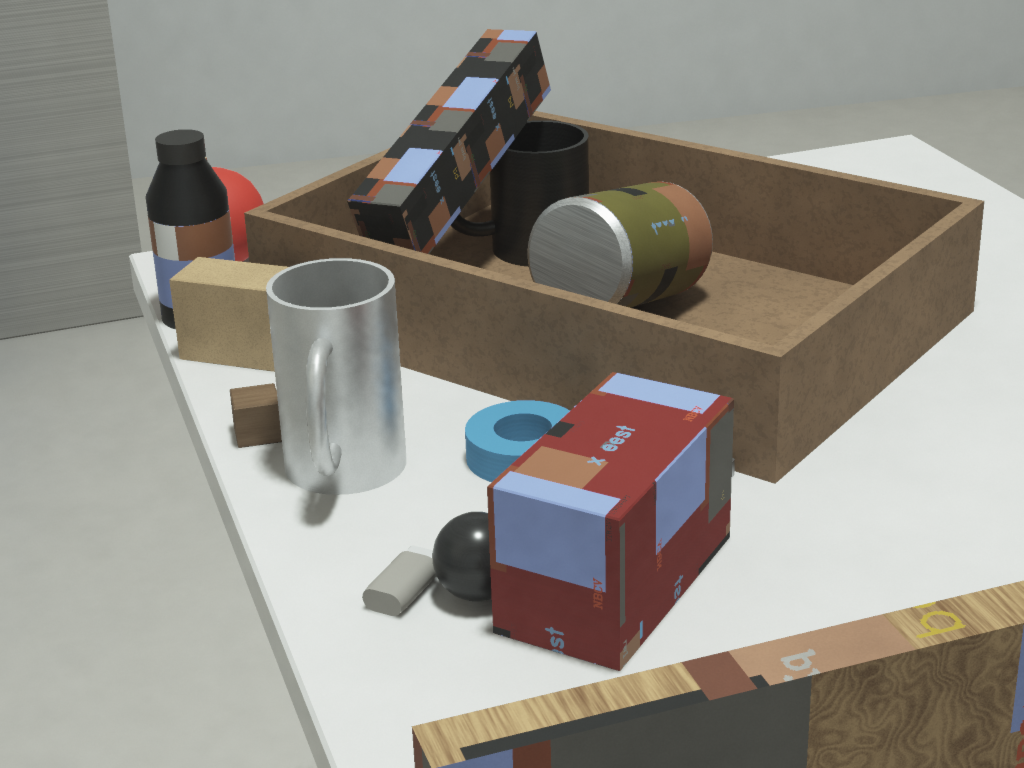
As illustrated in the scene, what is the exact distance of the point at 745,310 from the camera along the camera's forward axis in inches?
44.03

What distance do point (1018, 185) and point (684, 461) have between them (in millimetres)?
2555

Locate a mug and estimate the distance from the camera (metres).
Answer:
(338, 375), 0.901 metres

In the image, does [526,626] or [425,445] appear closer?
[526,626]

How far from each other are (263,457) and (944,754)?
511mm

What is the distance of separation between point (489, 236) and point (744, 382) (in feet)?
1.22

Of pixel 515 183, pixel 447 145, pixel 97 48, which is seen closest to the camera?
pixel 447 145

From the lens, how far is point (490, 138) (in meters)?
1.14

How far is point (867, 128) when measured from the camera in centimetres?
348.9

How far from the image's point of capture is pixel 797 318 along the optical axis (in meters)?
1.10

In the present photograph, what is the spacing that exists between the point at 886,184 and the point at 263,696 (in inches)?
41.02

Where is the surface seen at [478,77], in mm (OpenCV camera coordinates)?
(-22, -201, 1145)

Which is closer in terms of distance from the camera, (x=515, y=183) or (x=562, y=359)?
(x=562, y=359)

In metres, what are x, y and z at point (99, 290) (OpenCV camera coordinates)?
(-0.646, -0.146, 2.742)

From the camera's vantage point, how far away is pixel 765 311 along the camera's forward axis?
3.661 feet

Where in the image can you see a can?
(622, 244)

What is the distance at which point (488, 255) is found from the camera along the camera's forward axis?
1.21 m

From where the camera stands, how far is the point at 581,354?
3.203 feet

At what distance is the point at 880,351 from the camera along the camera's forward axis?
1.00m
